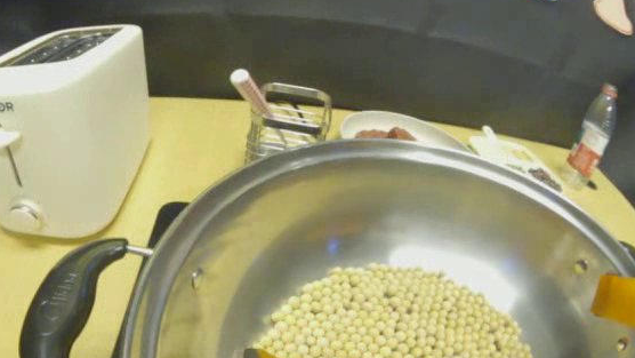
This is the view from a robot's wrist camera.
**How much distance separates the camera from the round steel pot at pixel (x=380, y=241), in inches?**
8.8 inches

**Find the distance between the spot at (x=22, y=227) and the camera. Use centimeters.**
23.2 centimeters

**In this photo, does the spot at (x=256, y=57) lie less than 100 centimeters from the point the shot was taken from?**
yes

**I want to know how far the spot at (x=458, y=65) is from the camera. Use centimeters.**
59.6 centimeters

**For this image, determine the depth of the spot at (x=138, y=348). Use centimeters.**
8.6 centimeters

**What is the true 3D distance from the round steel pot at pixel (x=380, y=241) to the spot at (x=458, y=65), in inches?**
20.0 inches

